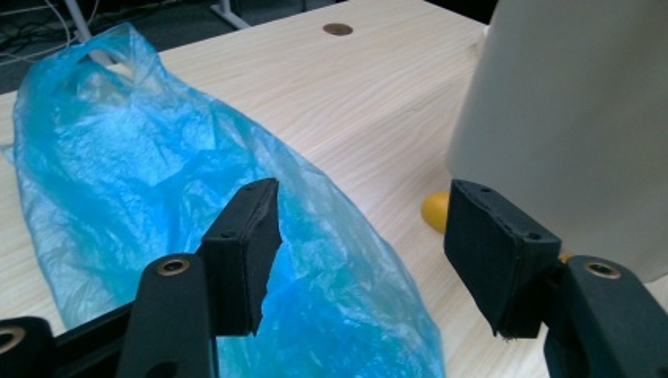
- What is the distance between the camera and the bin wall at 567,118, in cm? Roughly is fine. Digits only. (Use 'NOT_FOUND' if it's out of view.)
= 16
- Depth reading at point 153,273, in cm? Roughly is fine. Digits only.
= 7
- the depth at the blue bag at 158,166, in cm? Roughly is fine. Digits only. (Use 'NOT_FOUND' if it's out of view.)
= 31
